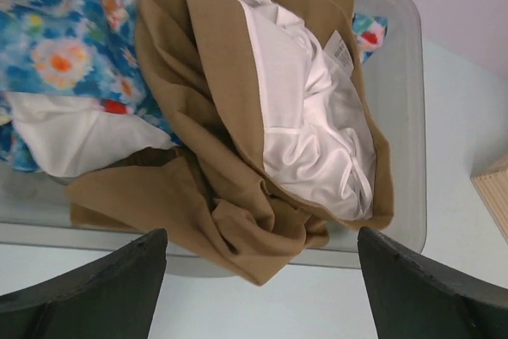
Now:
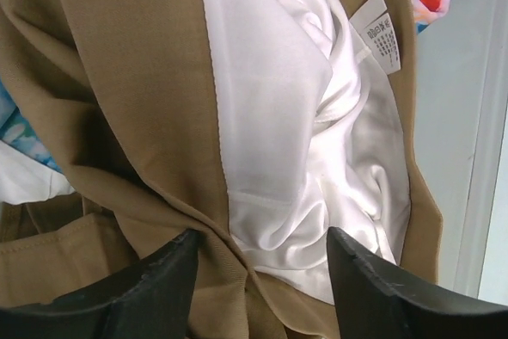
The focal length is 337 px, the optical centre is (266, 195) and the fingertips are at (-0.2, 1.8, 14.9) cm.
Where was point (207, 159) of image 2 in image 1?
[254, 104]
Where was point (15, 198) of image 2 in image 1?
[141, 144]
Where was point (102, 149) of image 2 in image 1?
[193, 111]
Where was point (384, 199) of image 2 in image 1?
[357, 147]
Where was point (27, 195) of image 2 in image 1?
[147, 143]
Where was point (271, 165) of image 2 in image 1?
[285, 110]
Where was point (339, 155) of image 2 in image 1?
[322, 111]
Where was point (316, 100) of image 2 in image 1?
[304, 74]
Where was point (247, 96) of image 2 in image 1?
[271, 72]
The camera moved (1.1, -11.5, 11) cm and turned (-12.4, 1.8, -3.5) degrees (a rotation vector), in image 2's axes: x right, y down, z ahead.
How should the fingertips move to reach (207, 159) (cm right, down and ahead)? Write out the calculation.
In image 1: (254, 104)
Lens distortion: small
With the camera's turn undone = (254, 104) rotated by (12.4, -1.8, 3.5) degrees = (250, 18)
Shift in y = 18 − 159 = -141 px
Pixels from centre = 18 − 195 = -177 px
Depth = (focal length × move down − pixels from centre × move ahead) ÷ shift = (337 × (-11.5) − (-177) × 11) ÷ (-141) = (-3875.5 − (-1947)) ÷ (-141) = -1928.5 ÷ (-141) = 13.7 cm
Right of the camera = (x − centre x) × depth ÷ focal length = (207 − 266) × 13.7 ÷ 337 = -2.4 cm
Down from the camera = (y − centre y) × depth ÷ focal length = (159 − 195) × 13.7 ÷ 337 = -1.5 cm
From the fingertips = (right, down, depth) − fingertips = (-2.4, -1.5, 13.7) − (-0.2, 1.8, 14.9) = (-2.2, -3.3, -1.2) cm
Between the fingers? no
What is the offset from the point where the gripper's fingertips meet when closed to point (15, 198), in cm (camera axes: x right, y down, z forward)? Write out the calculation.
In image 1: (141, 144)
Lens distortion: small
With the camera's turn undone = (141, 144) rotated by (12.4, -1.8, 3.5) degrees = (126, 56)
Shift in y = 56 − 198 = -142 px
Pixels from centre = 56 − 195 = -139 px
Depth = (focal length × move down − pixels from centre × move ahead) ÷ shift = (337 × (-11.5) − (-139) × 11) ÷ (-142) = (-3875.5 − (-1529)) ÷ (-142) = -2346.5 ÷ (-142) = 16.5 cm
Right of the camera = (x − centre x) × depth ÷ focal length = (15 − 266) × 16.5 ÷ 337 = -12.3 cm
Down from the camera = (y − centre y) × depth ÷ focal length = (198 − 195) × 16.5 ÷ 337 = 0.1 cm
From the fingertips = (right, down, depth) − fingertips = (-12.3, 0.1, 16.5) − (-0.2, 1.8, 14.9) = (-12.1, -1.7, 1.6) cm
Between the fingers? no
